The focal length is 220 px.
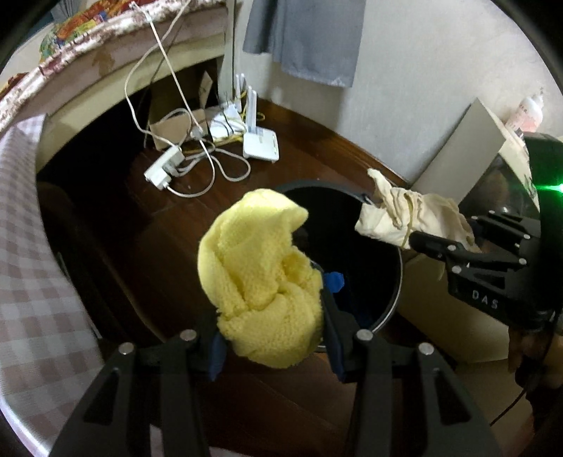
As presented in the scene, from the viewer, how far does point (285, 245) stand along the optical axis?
4.02 inches

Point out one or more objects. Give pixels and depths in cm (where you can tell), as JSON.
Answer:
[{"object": "black bin", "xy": [394, 292], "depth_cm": 24.9}, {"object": "white power strip", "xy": [162, 168], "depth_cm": 54.4}, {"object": "white router", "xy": [260, 143], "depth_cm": 62.9}, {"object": "grey garment", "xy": [305, 38]}, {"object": "yellow cloth", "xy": [260, 281], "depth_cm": 9.1}, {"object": "checked tablecloth", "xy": [25, 281]}]

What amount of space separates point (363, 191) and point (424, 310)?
41.7cm

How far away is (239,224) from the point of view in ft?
0.350

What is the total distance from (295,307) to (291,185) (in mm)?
249

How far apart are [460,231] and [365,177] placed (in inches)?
22.37

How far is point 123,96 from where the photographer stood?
0.381 m

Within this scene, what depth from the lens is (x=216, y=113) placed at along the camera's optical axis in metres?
0.703

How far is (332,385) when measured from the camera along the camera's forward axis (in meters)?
0.398

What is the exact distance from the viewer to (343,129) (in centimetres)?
61.5

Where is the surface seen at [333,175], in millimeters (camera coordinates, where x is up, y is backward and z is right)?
(208, -657, 188)

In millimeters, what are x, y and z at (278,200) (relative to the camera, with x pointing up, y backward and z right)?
(23, -124, 2)

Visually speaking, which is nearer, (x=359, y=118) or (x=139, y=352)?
(x=139, y=352)

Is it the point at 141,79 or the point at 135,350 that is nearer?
the point at 135,350

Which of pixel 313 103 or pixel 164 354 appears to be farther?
pixel 313 103

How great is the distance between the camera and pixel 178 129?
59.5 cm

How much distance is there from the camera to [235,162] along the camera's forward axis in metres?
0.638

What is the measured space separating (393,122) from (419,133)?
0.272 feet
